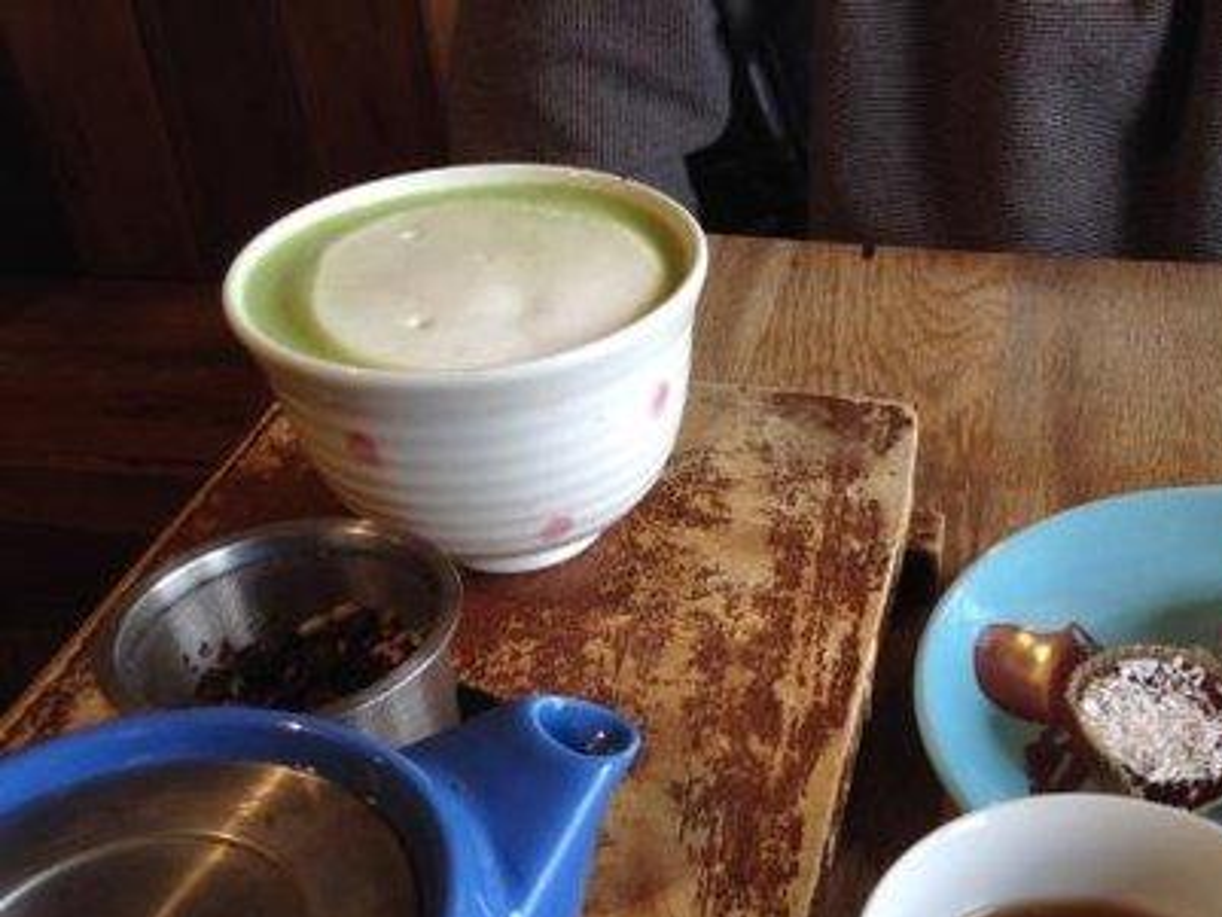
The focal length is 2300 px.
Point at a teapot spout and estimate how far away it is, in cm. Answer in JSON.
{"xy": [537, 805], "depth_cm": 37.7}
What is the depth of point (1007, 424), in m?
0.630
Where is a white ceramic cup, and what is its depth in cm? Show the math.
Position in the image: (504, 415)
Opposite edges: (278, 397), (681, 409)
Apparent size = √((681 - 278)² + (409 - 397)²) = 403 px
Real size ≈ 8.6 cm
Depth = focal length · real size / apparent size = 2300 · 8.6 / 403 = 49.1 cm
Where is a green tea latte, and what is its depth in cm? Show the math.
Position in the image: (464, 278)
Opposite edges: (245, 300), (681, 254)
Apparent size = √((681 - 245)² + (300 - 254)²) = 438 px
Real size ≈ 9.6 cm
Depth = focal length · real size / apparent size = 2300 · 9.6 / 438 = 50.4 cm
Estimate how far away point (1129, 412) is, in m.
0.637
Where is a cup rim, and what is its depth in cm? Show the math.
Position in the image: (467, 175)
Opposite edges: (223, 297), (705, 254)
Apparent size = √((705 - 223)² + (297 - 254)²) = 484 px
Real size ≈ 10.7 cm
Depth = focal length · real size / apparent size = 2300 · 10.7 / 484 = 50.8 cm
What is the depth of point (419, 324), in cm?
48.8
